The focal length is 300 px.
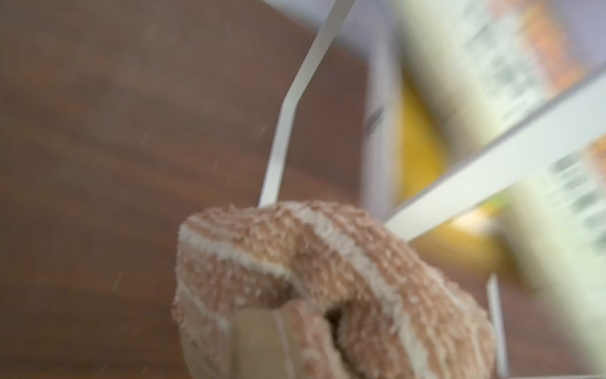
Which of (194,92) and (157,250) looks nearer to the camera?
(157,250)

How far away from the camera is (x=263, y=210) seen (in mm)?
92

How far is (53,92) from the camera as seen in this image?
232 mm

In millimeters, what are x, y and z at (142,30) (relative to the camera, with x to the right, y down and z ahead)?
(-133, -125, 285)

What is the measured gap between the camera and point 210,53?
0.303 meters

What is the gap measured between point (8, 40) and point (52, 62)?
25 mm

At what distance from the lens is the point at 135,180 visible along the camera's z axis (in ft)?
0.741

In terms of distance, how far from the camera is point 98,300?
188 mm

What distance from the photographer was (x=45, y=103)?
0.227 m

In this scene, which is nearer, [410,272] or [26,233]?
[410,272]

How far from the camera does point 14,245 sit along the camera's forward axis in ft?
0.612

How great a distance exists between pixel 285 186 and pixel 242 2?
0.209 m

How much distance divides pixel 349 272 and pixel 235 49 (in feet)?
0.971

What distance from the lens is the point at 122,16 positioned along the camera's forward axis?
282 millimetres

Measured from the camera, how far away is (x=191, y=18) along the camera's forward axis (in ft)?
1.025

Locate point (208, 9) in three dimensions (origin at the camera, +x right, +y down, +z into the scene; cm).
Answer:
(-9.1, -16.6, 32.6)

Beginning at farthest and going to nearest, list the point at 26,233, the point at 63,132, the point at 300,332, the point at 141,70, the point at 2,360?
1. the point at 141,70
2. the point at 63,132
3. the point at 26,233
4. the point at 2,360
5. the point at 300,332

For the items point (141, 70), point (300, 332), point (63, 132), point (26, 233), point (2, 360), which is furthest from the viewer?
point (141, 70)

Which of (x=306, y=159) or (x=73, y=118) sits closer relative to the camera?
(x=73, y=118)

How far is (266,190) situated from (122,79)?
133mm

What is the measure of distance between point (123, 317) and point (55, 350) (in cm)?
3.1

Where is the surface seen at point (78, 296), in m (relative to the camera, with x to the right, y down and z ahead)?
(-0.126, 0.058, 0.186)

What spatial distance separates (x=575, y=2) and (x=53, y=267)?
57.4 cm
